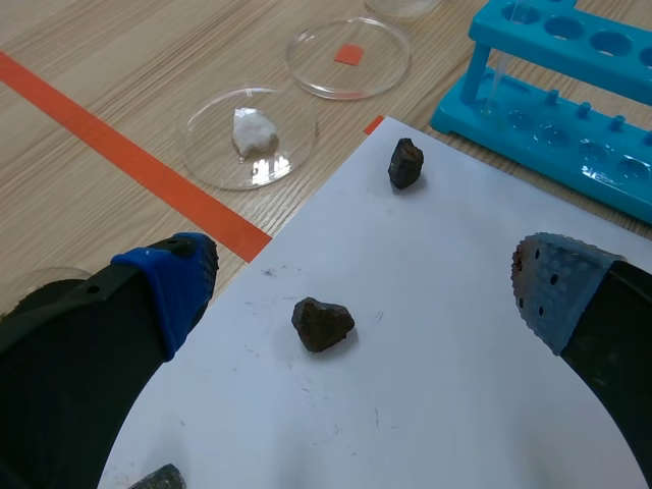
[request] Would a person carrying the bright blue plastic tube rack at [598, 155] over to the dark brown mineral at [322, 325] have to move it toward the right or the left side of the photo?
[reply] left
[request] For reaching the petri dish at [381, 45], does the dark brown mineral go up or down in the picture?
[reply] up
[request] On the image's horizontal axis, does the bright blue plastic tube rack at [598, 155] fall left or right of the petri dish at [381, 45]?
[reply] right
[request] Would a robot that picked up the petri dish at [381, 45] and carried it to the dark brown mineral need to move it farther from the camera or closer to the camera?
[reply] closer
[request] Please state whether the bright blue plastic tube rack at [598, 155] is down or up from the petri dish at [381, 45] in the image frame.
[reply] down
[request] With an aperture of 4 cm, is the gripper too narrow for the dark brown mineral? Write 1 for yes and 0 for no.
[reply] 0
